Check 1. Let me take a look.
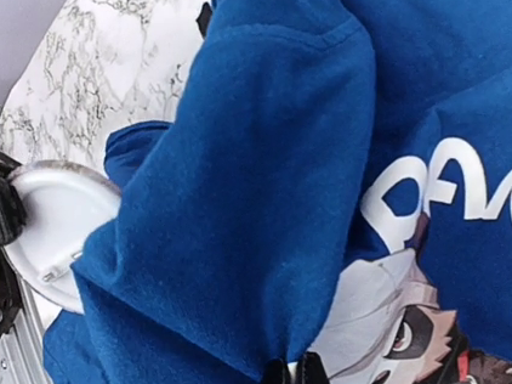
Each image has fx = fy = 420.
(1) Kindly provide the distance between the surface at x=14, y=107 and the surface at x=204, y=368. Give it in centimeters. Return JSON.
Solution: {"value_cm": 43.3}
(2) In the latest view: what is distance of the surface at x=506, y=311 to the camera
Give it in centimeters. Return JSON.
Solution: {"value_cm": 12.1}
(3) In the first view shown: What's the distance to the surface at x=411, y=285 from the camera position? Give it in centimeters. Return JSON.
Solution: {"value_cm": 14.2}
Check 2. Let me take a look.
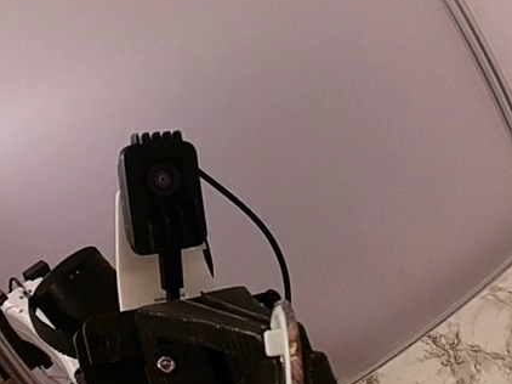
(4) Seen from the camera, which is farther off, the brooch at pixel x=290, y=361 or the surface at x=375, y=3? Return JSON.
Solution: {"value": "surface at x=375, y=3"}
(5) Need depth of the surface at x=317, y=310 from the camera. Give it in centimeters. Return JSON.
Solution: {"value_cm": 68.8}
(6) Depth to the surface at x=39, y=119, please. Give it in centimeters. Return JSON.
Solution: {"value_cm": 62.0}
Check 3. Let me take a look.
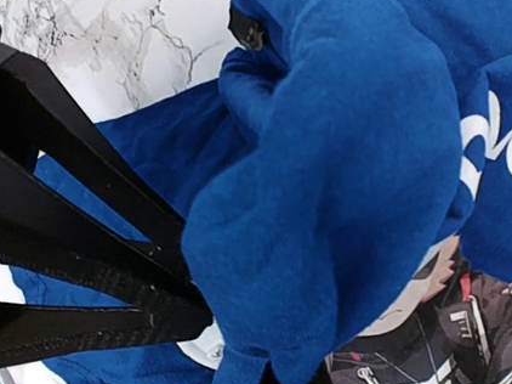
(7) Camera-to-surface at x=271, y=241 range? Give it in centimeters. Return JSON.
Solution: {"value_cm": 7.1}
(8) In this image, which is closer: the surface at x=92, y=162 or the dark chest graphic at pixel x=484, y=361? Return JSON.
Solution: {"value": "surface at x=92, y=162"}
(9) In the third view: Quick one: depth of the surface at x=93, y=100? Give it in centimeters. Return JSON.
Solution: {"value_cm": 22.5}
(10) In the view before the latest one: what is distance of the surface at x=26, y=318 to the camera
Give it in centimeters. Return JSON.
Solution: {"value_cm": 39.2}
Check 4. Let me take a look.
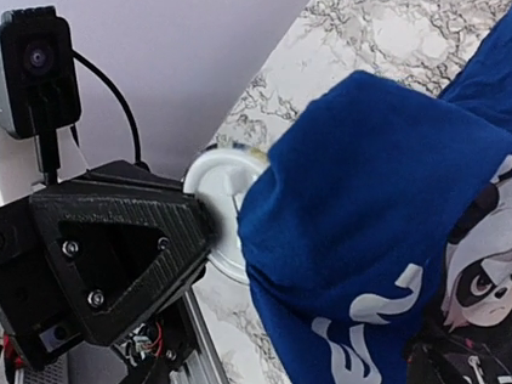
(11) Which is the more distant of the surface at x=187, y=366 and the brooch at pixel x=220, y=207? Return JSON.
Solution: {"value": "surface at x=187, y=366"}
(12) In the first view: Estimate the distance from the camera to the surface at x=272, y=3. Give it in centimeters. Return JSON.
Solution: {"value_cm": 13.1}
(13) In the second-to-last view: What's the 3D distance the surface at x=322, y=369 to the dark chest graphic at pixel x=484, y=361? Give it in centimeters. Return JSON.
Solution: {"value_cm": 9.6}
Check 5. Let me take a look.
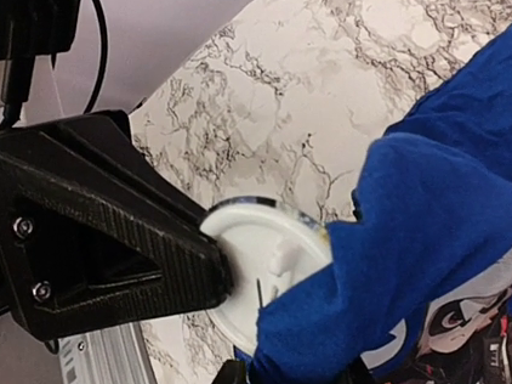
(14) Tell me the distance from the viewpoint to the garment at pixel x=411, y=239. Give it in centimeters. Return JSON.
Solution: {"value_cm": 8.5}
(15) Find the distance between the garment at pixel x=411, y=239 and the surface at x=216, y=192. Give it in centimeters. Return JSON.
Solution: {"value_cm": 30.0}
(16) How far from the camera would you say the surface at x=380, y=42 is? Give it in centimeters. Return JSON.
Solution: {"value_cm": 33.9}
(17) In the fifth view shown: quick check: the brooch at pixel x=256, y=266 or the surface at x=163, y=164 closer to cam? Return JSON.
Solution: {"value": "brooch at pixel x=256, y=266"}
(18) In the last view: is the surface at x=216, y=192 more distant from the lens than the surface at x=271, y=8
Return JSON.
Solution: {"value": false}
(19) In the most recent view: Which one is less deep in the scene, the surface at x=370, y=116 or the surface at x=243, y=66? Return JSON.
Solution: {"value": "surface at x=370, y=116"}
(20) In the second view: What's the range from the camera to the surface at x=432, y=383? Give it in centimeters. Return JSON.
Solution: {"value_cm": 52.6}
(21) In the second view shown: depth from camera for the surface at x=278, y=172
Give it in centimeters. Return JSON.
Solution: {"value_cm": 66.3}
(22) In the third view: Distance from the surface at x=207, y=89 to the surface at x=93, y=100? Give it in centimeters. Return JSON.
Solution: {"value_cm": 7.4}
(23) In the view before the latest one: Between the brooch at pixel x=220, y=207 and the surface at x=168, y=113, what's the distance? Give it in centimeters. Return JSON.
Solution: {"value_cm": 53.1}
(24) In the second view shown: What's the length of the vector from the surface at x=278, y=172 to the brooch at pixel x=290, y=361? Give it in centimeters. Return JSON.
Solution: {"value_cm": 58.1}
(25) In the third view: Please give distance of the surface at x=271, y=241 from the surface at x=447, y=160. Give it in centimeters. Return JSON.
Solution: {"value_cm": 4.3}
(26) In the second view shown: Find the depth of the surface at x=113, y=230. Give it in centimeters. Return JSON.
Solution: {"value_cm": 64.6}
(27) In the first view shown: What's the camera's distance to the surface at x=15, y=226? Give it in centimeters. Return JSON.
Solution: {"value_cm": 8.4}
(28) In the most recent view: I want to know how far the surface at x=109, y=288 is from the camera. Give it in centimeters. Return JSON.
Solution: {"value_cm": 11.4}
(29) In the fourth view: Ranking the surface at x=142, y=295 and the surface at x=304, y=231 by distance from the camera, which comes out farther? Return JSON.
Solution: {"value": "surface at x=142, y=295"}
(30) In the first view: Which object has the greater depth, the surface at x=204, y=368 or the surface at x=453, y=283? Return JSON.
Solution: {"value": "surface at x=453, y=283"}
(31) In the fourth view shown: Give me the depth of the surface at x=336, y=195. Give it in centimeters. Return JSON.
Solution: {"value_cm": 10.0}
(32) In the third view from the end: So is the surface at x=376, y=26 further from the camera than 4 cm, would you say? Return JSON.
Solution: {"value": true}
